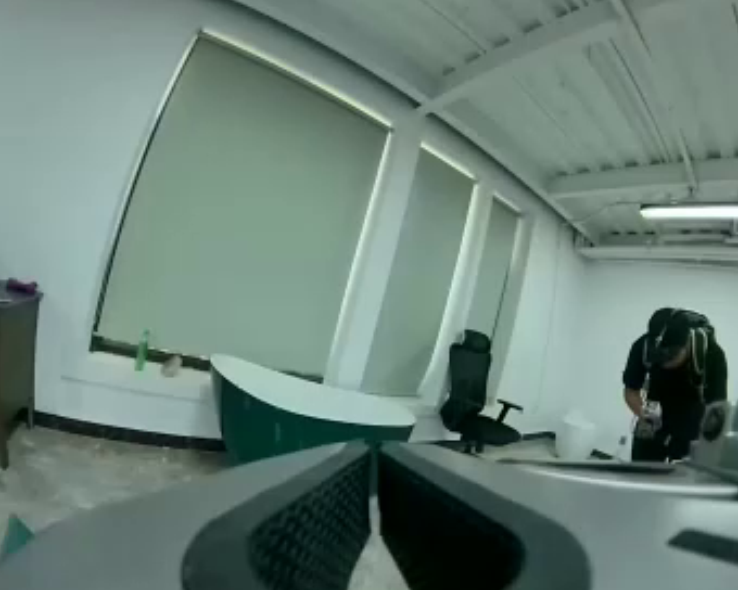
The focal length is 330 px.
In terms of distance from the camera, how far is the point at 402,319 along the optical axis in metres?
2.696

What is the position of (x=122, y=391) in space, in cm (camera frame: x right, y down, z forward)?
(-137.3, 55.4, 156.0)

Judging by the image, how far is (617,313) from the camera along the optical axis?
11.382ft

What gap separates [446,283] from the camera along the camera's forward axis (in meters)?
2.905

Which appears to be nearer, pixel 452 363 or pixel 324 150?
pixel 324 150

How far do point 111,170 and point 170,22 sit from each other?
983 mm

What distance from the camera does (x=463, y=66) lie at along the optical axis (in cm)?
198.2

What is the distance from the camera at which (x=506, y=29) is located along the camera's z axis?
1558 mm

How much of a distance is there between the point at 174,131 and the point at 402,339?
7.395 feet

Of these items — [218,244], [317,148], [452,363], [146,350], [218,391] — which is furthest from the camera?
[452,363]

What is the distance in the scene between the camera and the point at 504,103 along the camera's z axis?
2247 mm

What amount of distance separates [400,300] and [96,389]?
2167mm

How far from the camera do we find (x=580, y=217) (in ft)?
11.567

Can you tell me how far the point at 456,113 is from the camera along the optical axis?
2345mm

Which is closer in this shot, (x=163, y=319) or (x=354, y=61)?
(x=163, y=319)

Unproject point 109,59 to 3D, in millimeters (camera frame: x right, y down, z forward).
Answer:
(-1468, -1307, 1299)

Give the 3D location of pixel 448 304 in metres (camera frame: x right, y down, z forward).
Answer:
(0.718, 0.092, 2.930)

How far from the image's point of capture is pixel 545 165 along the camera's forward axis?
9.664 ft

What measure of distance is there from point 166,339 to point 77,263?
26.85 inches

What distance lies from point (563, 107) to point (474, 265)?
5.016ft

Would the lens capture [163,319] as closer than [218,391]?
No

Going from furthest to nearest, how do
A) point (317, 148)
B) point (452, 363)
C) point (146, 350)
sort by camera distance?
point (452, 363) → point (317, 148) → point (146, 350)

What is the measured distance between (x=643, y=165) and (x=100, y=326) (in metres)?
4.310
